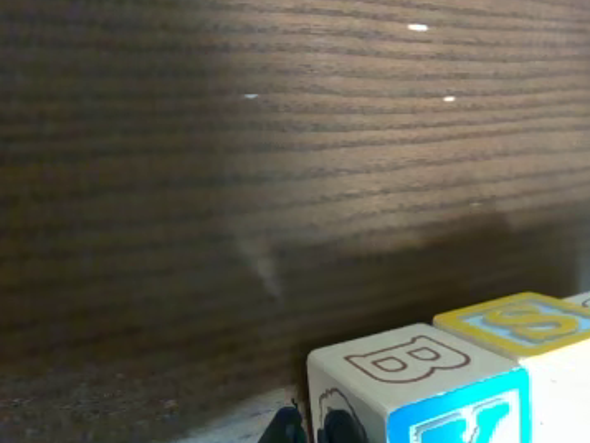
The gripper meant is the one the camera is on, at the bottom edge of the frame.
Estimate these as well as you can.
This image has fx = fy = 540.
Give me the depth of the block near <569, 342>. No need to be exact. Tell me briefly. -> Maybe 99 millimetres.
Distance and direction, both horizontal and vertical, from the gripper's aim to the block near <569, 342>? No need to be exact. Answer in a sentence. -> The offset is 48 millimetres to the right and 13 millimetres up.
